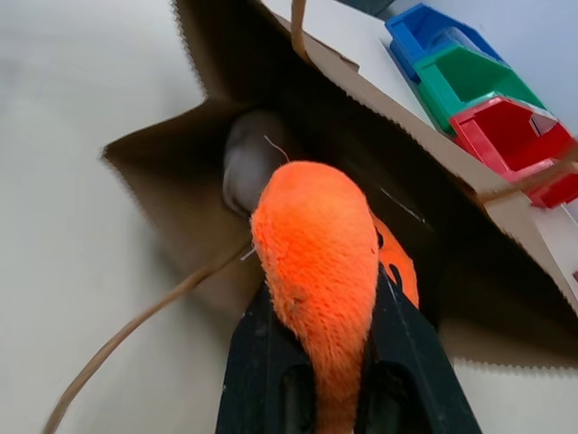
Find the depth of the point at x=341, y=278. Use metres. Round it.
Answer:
Roughly 0.06 metres
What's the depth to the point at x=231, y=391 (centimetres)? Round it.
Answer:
Roughly 6 centimetres
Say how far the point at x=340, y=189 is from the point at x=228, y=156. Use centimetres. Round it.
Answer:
Roughly 12 centimetres
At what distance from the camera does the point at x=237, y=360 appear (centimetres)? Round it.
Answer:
Roughly 6 centimetres
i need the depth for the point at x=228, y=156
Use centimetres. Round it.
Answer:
Roughly 19 centimetres
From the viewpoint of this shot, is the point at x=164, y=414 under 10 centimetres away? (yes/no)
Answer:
No
